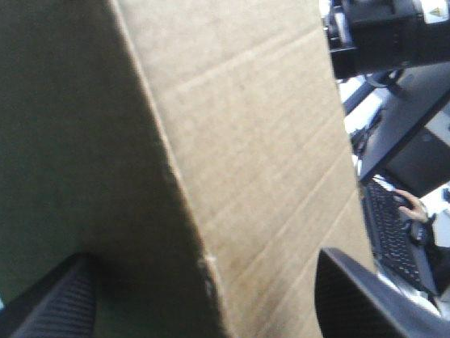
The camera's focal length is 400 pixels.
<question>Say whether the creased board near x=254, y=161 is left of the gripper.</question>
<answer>no</answer>
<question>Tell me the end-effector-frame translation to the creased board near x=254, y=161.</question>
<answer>right by 14 millimetres, up by 33 millimetres and forward by 14 millimetres</answer>
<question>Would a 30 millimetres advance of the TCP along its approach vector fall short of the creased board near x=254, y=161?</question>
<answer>no</answer>
